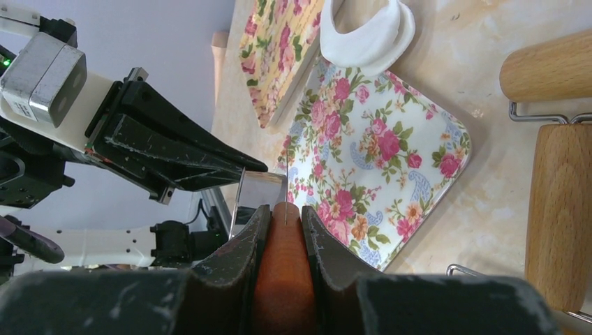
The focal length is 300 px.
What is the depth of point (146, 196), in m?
0.87
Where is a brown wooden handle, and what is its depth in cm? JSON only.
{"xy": [545, 73], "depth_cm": 14.2}
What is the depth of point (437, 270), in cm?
22.6
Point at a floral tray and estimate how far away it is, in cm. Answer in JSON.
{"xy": [377, 146], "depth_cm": 27.9}
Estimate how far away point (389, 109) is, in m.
0.27
